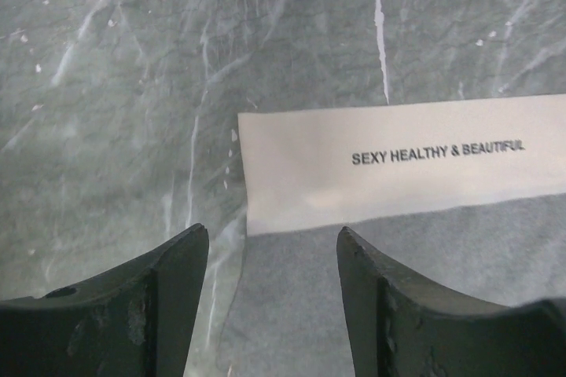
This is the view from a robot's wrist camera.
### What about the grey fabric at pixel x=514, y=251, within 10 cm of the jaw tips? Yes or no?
No.

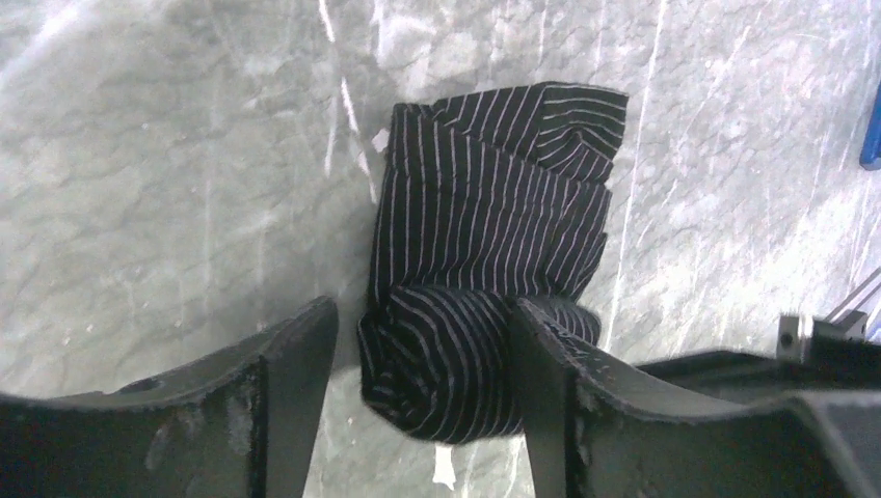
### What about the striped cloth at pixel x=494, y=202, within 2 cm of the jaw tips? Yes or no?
No.

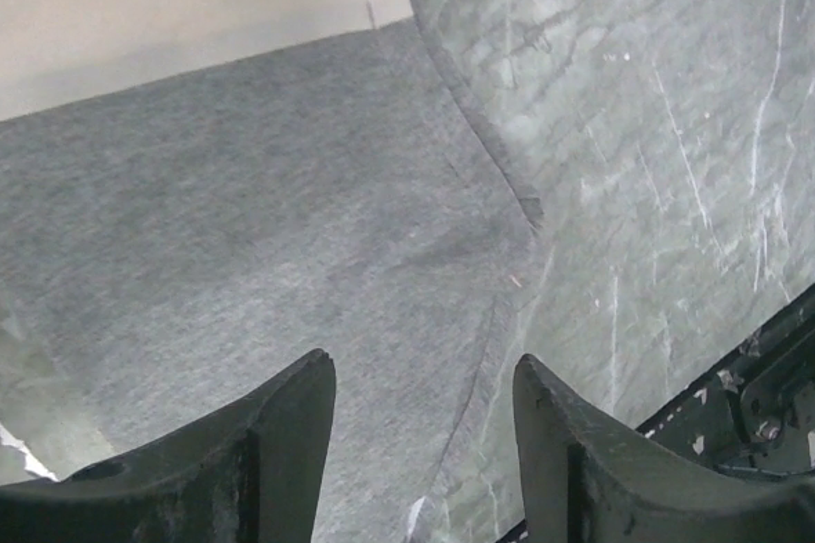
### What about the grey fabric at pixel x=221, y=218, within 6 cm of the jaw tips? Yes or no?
No.

